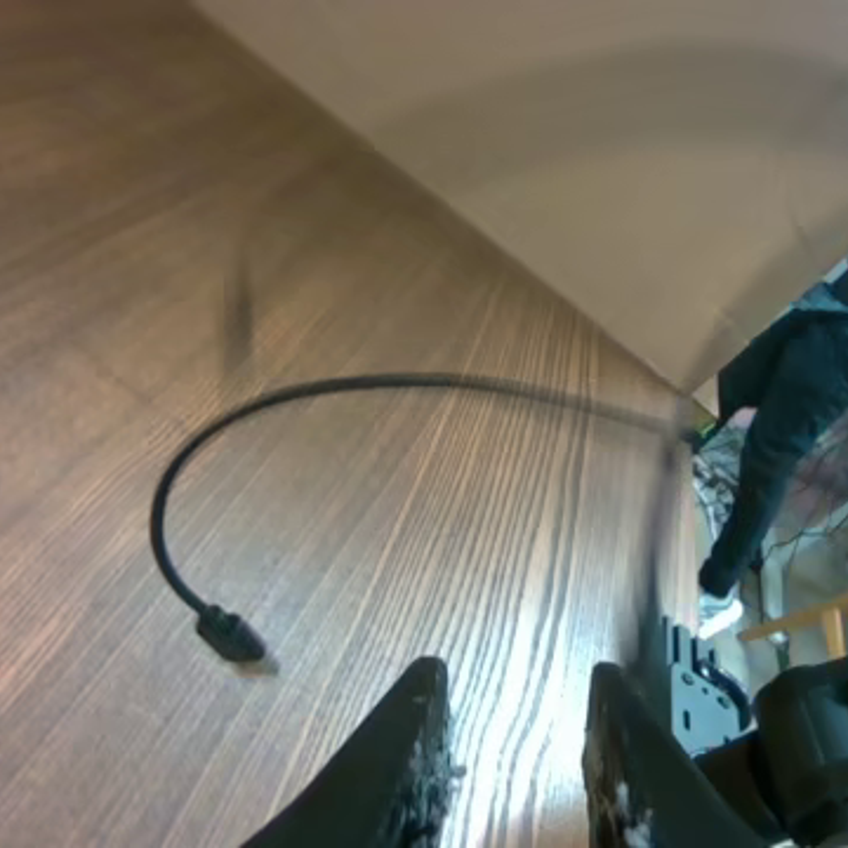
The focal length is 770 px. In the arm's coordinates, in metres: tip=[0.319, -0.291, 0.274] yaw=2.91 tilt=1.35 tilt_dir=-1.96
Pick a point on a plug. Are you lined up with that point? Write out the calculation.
Plug: at (232, 634)
Where the gripper would land if lowered vertically: below the image
Offset right in the image ≈ 0.019 m
Offset up in the image ≈ 0.170 m
Image right, in the arm's axes = (cos(yaw), sin(yaw)) = (cos(2.91), sin(2.91)) = (-0.973, 0.230)
Image up, in the arm's axes = (-sin(yaw), cos(yaw)) = (-0.230, -0.973)
Move = offset right × image right + offset up × image up = 0.019 × (-0.973, 0.230) + 0.170 × (-0.230, -0.973) = (-0.058, -0.161) m
Goal = tip + move = (0.319, -0.291) + (-0.058, -0.161) = (0.261, -0.452) m
Length of the move = √((-0.058)² + (-0.161)²) = 0.171 m
Lined up (within 0.02 m)? 0.171 ≥ 0.02, so no
